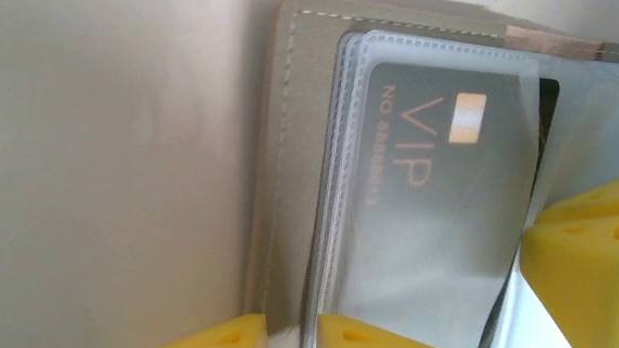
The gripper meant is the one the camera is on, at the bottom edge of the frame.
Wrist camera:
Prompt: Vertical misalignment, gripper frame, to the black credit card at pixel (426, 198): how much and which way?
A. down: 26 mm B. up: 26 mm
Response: B.

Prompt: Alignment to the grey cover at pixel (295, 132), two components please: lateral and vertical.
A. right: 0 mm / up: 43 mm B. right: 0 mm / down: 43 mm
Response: A.

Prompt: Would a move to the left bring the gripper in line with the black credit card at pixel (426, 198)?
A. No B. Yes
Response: A.

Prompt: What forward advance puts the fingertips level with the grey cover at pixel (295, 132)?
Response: 9 mm

